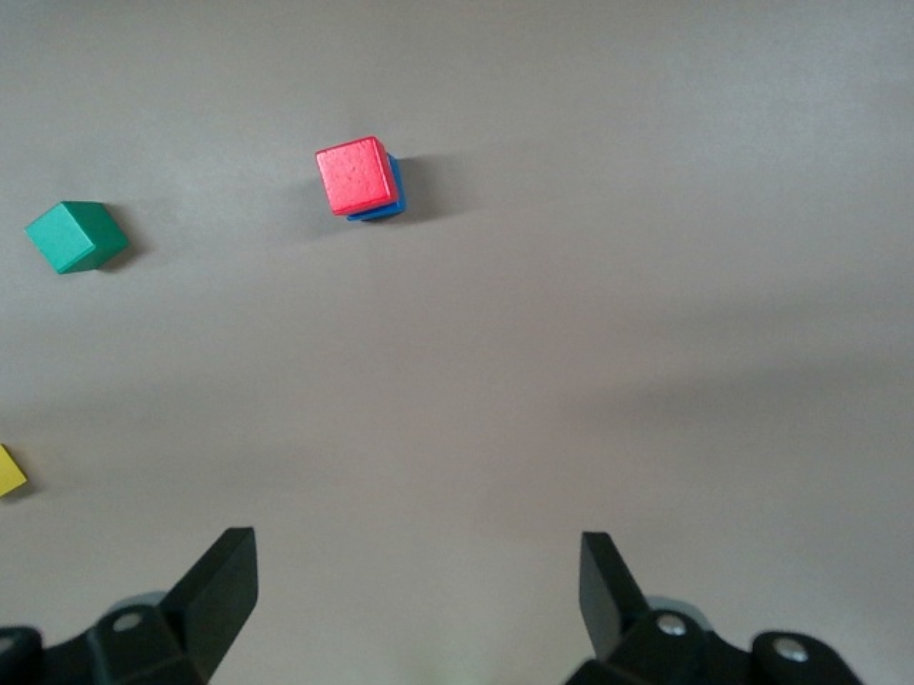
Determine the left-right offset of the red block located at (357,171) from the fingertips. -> Left 6.7 centimeters
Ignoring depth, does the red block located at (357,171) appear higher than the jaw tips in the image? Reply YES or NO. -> YES
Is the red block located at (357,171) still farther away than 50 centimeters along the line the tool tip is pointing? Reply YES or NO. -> NO
